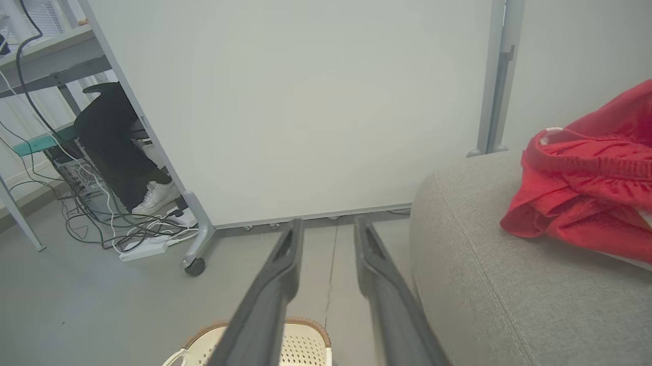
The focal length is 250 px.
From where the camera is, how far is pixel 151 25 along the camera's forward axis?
2.030 feet

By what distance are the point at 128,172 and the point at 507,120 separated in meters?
1.679

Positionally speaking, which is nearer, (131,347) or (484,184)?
(484,184)

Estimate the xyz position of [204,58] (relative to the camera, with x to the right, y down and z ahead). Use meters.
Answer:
(-0.324, -0.388, 0.657)

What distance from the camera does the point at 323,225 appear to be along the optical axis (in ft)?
3.245

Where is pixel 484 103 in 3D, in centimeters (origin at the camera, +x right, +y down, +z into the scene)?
(43.8, -27.6, 68.0)

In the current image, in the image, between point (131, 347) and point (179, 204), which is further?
point (179, 204)

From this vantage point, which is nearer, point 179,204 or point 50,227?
point 179,204

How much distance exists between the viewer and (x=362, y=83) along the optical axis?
671 millimetres

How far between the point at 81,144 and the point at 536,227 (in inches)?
67.35

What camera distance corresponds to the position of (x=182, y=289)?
0.842 m

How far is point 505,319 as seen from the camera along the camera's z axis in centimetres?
24.1

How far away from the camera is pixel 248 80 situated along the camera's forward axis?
681mm

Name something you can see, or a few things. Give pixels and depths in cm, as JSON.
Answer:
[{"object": "clothing", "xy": [586, 193], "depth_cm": 21.6}, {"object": "basket", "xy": [305, 322], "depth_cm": 48.2}, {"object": "seat", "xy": [484, 279], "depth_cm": 28.3}]

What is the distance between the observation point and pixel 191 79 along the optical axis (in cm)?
68.8

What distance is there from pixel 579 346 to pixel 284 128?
28.98 inches

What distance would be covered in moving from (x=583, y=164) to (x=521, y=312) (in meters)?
0.149

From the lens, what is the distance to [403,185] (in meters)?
0.836
